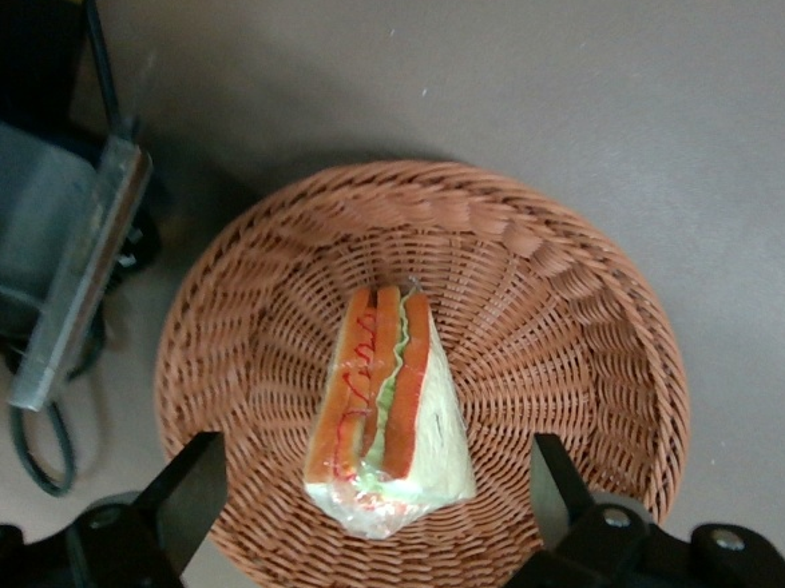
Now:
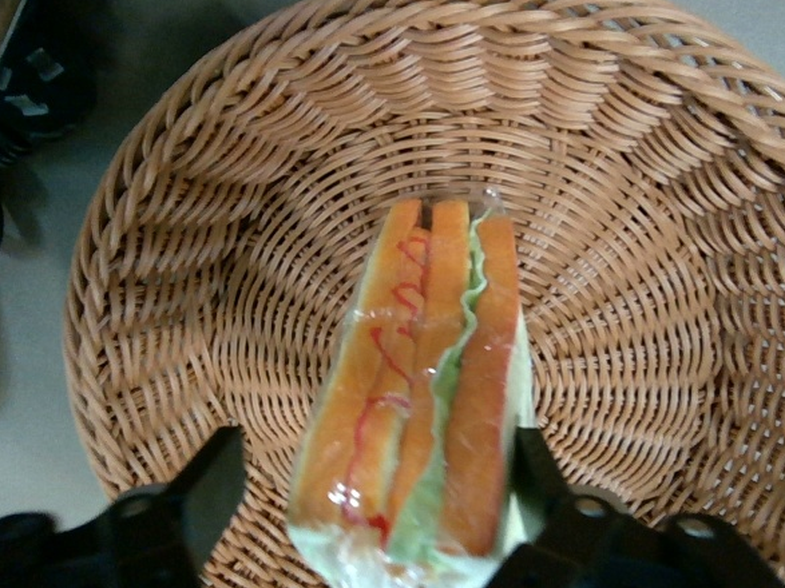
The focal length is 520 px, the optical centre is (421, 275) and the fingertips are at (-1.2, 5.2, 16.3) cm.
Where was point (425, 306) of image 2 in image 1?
[374, 356]
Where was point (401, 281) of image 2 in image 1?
[359, 343]
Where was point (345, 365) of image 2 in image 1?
[329, 397]
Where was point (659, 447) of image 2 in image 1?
[565, 436]
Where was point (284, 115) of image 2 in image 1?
[279, 248]
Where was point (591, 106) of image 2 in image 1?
[467, 219]
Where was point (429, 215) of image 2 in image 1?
[376, 298]
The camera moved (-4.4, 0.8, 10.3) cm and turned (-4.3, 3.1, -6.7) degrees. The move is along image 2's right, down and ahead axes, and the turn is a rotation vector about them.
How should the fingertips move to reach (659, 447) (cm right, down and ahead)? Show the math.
In image 1: (565, 436)
Lens distortion: small
With the camera's turn undone = (565, 436) rotated by (4.3, -3.1, 6.7) degrees = (516, 406)
Shift in x = 516 − 659 = -143 px
Pixels from centre = 516 − 421 = 95 px
Depth = (focal length × move right − pixels from centre × move ahead) / shift = (520 × (-4.4) − 95 × 10.3) / (-143) = (-2288 − 978.5) / (-143) = -3266.5 / (-143) = 22.8 cm
Right of the camera = (x − centre x) × depth / focal length = (659 − 421) × 22.8 / 520 = 10.4 cm
Down from the camera = (y − centre y) × depth / focal length = (447 − 275) × 22.8 / 520 = 7.5 cm
From the fingertips = (right, down, depth) − fingertips = (10.4, 7.5, 22.8) − (-1.2, 5.2, 16.3) = (11.6, 2.3, 6.5) cm
Between the fingers? no
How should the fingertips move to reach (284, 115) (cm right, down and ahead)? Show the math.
In image 1: (279, 248)
Lens distortion: small
With the camera's turn undone = (279, 248) rotated by (4.3, -3.1, 6.7) degrees = (254, 189)
Shift in y = 189 − 115 = 74 px
Pixels from centre = 189 − 275 = -86 px
Depth = (focal length × move down − pixels from centre × move ahead) / shift = (520 × 0.8 − (-86) × 10.3) / 74 = (416 − (-885.8)) / 74 = 1301.8 / 74 = 17.6 cm
Right of the camera = (x − centre x) × depth / focal length = (284 − 421) × 17.6 / 520 = -4.6 cm
Down from the camera = (y − centre y) × depth / focal length = (115 − 275) × 17.6 / 520 = -5.4 cm
From the fingertips = (right, down, depth) − fingertips = (-4.6, -5.4, 17.6) − (-1.2, 5.2, 16.3) = (-3.4, -10.6, 1.3) cm
Between the fingers? no
